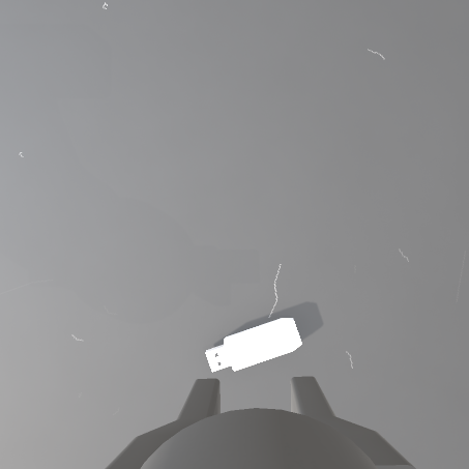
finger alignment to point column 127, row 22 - left 7.3 cm, up 17.6 cm
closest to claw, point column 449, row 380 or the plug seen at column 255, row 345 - the plug seen at column 255, row 345
